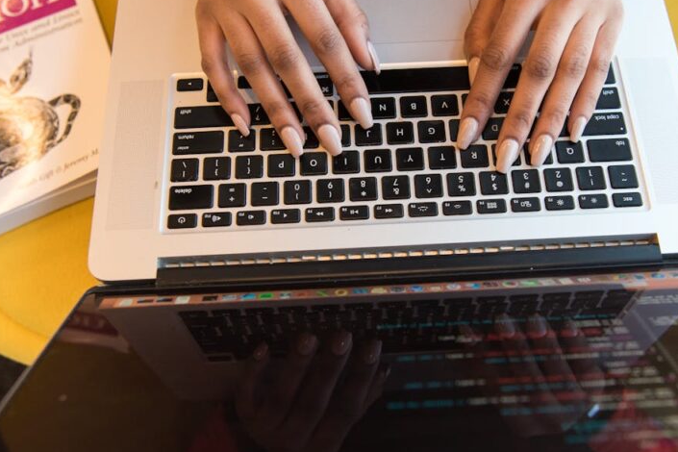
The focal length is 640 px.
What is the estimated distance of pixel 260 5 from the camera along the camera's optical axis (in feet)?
1.78

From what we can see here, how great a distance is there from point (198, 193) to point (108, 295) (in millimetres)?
104

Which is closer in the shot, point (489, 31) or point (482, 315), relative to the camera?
point (482, 315)

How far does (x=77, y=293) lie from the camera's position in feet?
1.94

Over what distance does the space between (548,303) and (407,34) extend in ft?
0.89

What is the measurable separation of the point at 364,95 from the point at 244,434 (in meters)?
0.27

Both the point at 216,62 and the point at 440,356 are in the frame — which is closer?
the point at 440,356

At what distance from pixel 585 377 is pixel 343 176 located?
0.23 meters

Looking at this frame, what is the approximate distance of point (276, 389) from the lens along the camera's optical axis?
0.43 meters

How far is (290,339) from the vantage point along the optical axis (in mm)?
455

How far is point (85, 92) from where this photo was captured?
0.63 m

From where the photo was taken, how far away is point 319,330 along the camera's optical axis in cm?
46

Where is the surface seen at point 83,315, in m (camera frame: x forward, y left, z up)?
(0.49, 0.19, -0.07)

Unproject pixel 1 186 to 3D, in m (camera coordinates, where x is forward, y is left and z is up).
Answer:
(0.59, 0.30, 0.04)

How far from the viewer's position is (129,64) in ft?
1.87

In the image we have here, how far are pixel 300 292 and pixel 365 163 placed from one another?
12cm

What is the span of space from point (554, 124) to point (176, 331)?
0.33 metres

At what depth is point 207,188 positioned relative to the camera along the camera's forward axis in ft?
1.70

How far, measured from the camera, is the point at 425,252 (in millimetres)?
501

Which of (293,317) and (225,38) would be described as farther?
(225,38)

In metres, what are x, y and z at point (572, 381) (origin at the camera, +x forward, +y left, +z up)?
(0.41, -0.15, -0.10)
